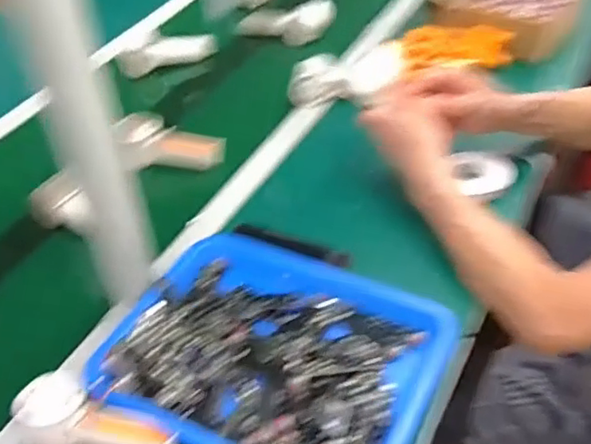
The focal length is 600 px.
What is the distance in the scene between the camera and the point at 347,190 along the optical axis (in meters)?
0.829

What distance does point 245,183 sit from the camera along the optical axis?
87.8cm

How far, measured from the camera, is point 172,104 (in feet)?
3.519

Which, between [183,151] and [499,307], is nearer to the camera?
[499,307]

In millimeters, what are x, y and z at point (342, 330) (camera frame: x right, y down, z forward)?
(52, 122, 651)

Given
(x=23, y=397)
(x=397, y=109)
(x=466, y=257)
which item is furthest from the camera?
(x=397, y=109)

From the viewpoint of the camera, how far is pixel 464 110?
0.795 metres

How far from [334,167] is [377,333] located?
29.3 cm

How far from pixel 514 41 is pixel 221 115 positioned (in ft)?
1.690

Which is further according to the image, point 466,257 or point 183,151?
point 183,151

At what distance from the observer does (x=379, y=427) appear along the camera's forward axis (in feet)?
1.824

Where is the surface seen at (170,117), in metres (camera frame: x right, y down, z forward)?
(-0.216, -0.171, 1.059)

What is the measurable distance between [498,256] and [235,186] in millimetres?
380

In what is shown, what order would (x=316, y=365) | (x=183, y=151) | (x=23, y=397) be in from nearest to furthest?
1. (x=23, y=397)
2. (x=316, y=365)
3. (x=183, y=151)

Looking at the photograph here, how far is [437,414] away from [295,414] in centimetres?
15.3

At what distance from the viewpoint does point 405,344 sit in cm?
62.8

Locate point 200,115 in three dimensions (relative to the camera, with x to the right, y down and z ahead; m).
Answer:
(-0.165, -0.174, 1.060)

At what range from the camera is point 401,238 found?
30.00 inches

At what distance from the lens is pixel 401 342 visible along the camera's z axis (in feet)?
2.072

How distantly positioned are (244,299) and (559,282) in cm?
34.0

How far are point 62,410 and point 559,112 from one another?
0.778 meters

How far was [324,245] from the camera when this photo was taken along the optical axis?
76.9 cm

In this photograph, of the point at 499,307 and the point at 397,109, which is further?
the point at 397,109
